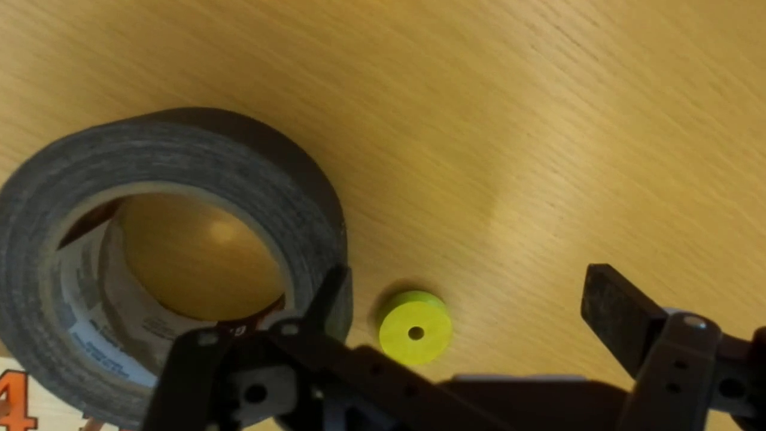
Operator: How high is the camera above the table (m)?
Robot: Around 0.185 metres
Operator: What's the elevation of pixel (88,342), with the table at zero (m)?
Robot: Around 0.046 metres
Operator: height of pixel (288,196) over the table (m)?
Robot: Around 0.049 metres
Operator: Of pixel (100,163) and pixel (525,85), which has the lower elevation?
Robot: Pixel (525,85)
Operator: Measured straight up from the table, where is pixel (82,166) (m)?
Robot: Around 0.049 metres
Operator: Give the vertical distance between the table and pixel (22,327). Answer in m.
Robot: Around 0.051 metres
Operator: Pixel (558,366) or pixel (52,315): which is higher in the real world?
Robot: Pixel (52,315)
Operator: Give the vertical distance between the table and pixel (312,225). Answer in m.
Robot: Around 0.048 metres
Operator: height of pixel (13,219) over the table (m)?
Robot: Around 0.050 metres
